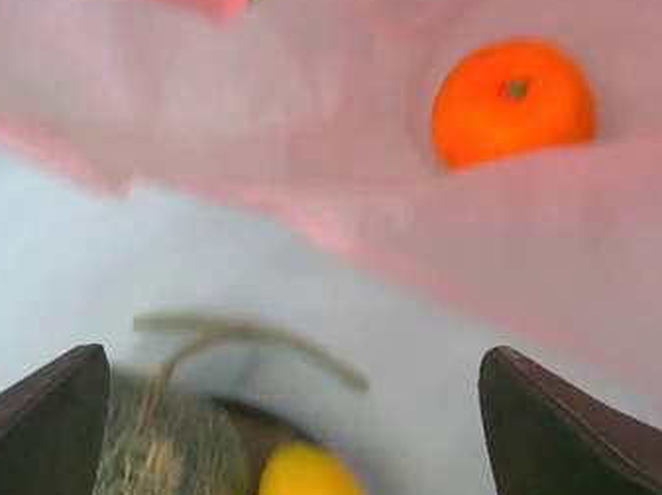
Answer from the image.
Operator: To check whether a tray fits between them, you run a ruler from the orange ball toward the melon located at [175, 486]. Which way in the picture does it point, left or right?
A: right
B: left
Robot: B
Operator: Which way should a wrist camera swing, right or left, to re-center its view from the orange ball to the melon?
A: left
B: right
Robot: A
